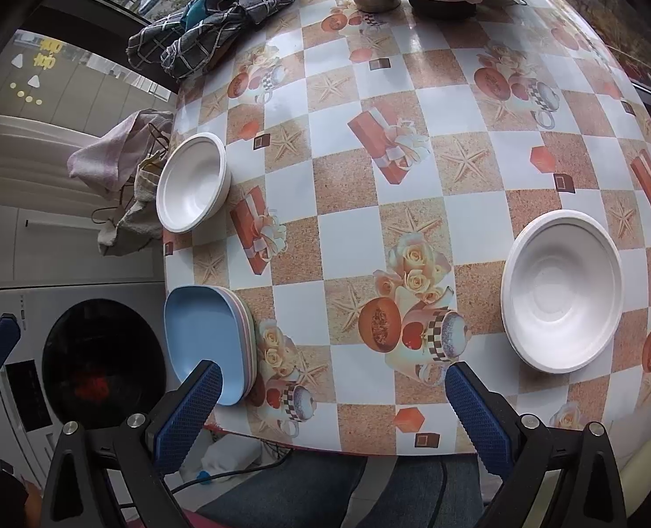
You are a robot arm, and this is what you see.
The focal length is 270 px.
depth reading for point (310, 241): 27 cm
how much farther point (178, 295) is than point (378, 249): 5 cm
point (247, 215) z-depth: 31 cm
point (264, 402) depth estimate: 29 cm
lens-to-point (502, 411) distance: 6 cm
point (319, 310) depth estimate: 27 cm
